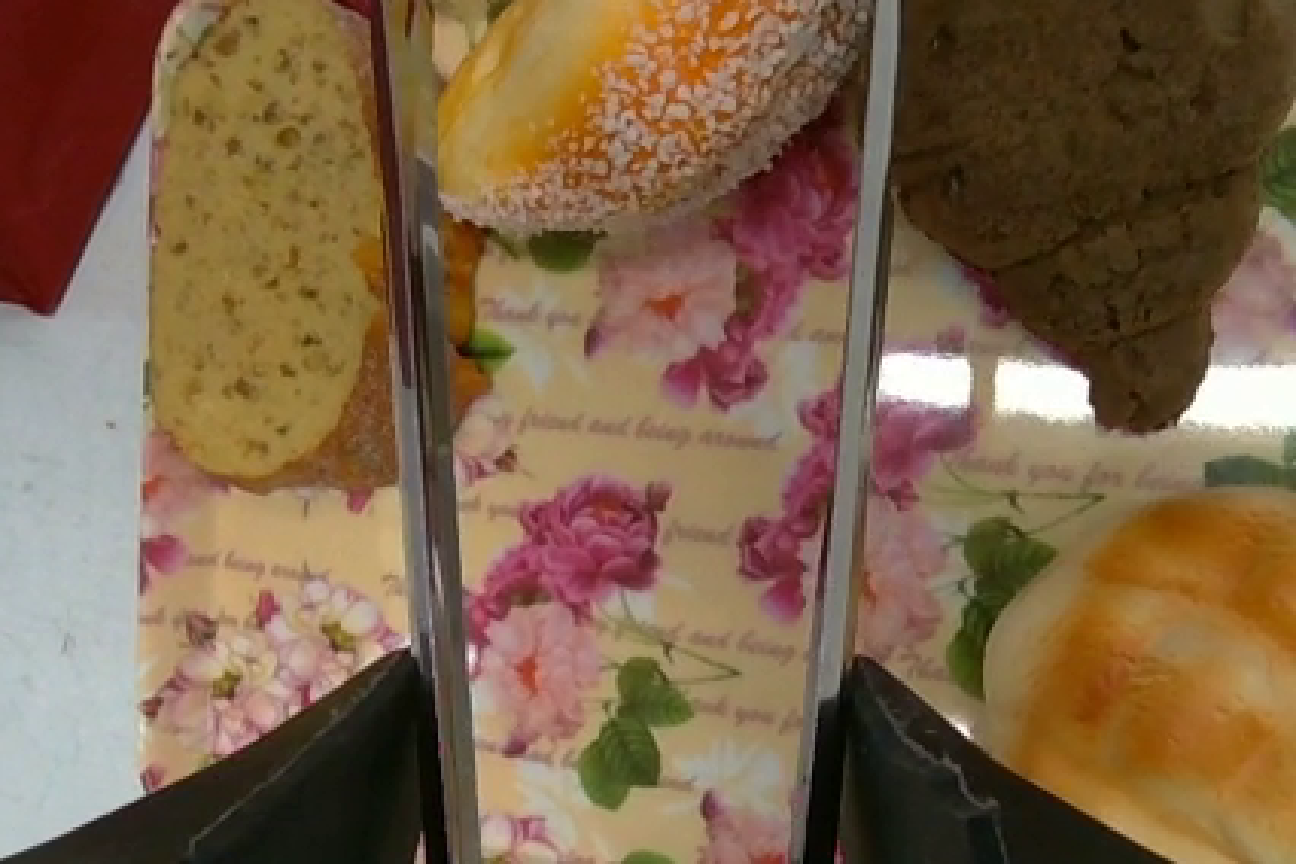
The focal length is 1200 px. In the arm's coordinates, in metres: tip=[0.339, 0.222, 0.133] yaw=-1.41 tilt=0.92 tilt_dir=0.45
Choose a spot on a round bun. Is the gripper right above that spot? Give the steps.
Round bun: pixel (1230, 689)
Spot straight below the gripper: (830, 622)
Offset right in the image ≈ 0.073 m
Offset up in the image ≈ -0.005 m
Image right, in the arm's axes = (cos(yaw), sin(yaw)) = (cos(-1.41), sin(-1.41)) = (0.160, -0.987)
Image up, in the arm's axes = (-sin(yaw), cos(yaw)) = (0.987, 0.160)
Move = offset right · image right + offset up · image up = 0.073 · (0.160, -0.987) + (-0.005) · (0.987, 0.160) = (0.007, -0.073) m
Target = tip + move = (0.339, 0.222) + (0.007, -0.073) = (0.346, 0.149) m
Distance to move = √(0.007² + (-0.073)²) = 0.073 m
Lined up (within 0.02 m)? 0.073 ≥ 0.02, so no
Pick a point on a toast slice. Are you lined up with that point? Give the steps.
Toast slice: pixel (257, 235)
Spot straight below the gripper: (830, 622)
Offset right in the image ≈ -0.128 m
Offset up in the image ≈ 0.085 m
Image right, in the arm's axes = (cos(yaw), sin(yaw)) = (cos(-1.41), sin(-1.41)) = (0.160, -0.987)
Image up, in the arm's axes = (-sin(yaw), cos(yaw)) = (0.987, 0.160)
Move = offset right · image right + offset up · image up = -0.128 · (0.160, -0.987) + 0.085 · (0.987, 0.160) = (0.063, 0.140) m
Target = tip + move = (0.339, 0.222) + (0.063, 0.140) = (0.402, 0.362) m
Distance to move = √(0.063² + 0.140²) = 0.154 m
Lined up (within 0.02 m)? 0.154 ≥ 0.02, so no
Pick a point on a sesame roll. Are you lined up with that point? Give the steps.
Sesame roll: pixel (682, 4)
Spot straight below the gripper: (830, 622)
Offset right in the image ≈ -0.011 m
Offset up in the image ≈ 0.103 m
Image right, in the arm's axes = (cos(yaw), sin(yaw)) = (cos(-1.41), sin(-1.41)) = (0.160, -0.987)
Image up, in the arm's axes = (-sin(yaw), cos(yaw)) = (0.987, 0.160)
Move = offset right · image right + offset up · image up = -0.011 · (0.160, -0.987) + 0.103 · (0.987, 0.160) = (0.100, 0.027) m
Target = tip + move = (0.339, 0.222) + (0.100, 0.027) = (0.439, 0.249) m
Distance to move = √(0.100² + 0.027²) = 0.104 m
Lined up (within 0.02 m)? 0.104 ≥ 0.02, so no
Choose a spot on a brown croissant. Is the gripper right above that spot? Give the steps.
Brown croissant: pixel (1090, 111)
Spot straight below the gripper: (830, 622)
Offset right in the image ≈ 0.052 m
Offset up in the image ≈ 0.087 m
Image right, in the arm's axes = (cos(yaw), sin(yaw)) = (cos(-1.41), sin(-1.41)) = (0.160, -0.987)
Image up, in the arm's axes = (-sin(yaw), cos(yaw)) = (0.987, 0.160)
Move = offset right · image right + offset up · image up = 0.052 · (0.160, -0.987) + 0.087 · (0.987, 0.160) = (0.094, -0.037) m
Target = tip + move = (0.339, 0.222) + (0.094, -0.037) = (0.433, 0.185) m
Distance to move = √(0.094² + (-0.037)²) = 0.101 m
Lined up (within 0.02 m)? 0.101 ≥ 0.02, so no
